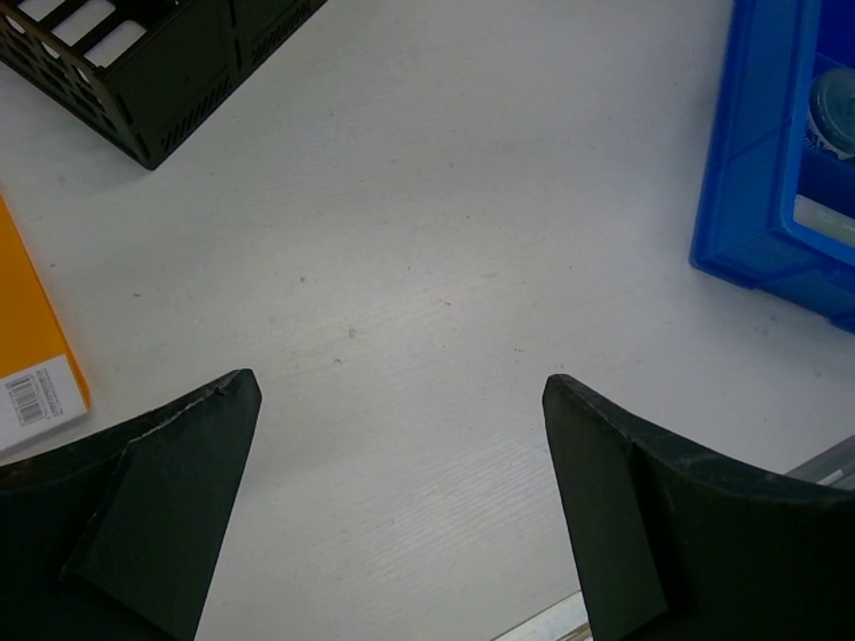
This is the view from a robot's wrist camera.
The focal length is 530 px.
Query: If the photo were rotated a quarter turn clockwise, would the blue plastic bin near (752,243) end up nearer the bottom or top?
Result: bottom
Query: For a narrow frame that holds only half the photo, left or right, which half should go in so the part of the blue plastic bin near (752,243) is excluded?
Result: left
